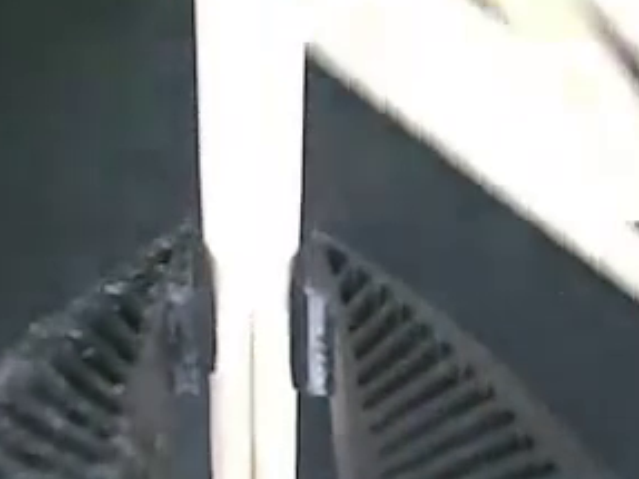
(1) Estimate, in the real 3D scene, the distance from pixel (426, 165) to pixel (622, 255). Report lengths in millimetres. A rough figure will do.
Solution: 53
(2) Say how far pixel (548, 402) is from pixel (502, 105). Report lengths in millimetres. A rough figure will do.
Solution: 72
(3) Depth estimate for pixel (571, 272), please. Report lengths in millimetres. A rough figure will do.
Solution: 232
